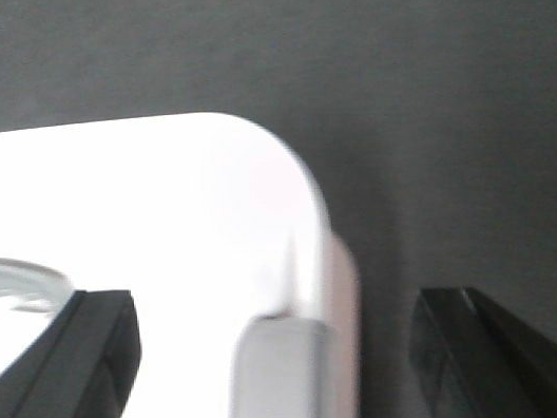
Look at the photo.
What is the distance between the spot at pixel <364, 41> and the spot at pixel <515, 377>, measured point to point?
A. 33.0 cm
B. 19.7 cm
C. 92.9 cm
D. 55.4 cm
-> A.
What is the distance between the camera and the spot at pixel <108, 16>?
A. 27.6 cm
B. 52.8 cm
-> B.
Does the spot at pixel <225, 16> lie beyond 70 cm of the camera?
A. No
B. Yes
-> A.
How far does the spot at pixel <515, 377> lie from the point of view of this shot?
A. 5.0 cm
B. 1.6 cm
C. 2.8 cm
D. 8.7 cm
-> D.
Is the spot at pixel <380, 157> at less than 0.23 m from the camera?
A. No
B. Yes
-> A.
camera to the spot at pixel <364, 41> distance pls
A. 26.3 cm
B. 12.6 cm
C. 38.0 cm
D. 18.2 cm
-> C.
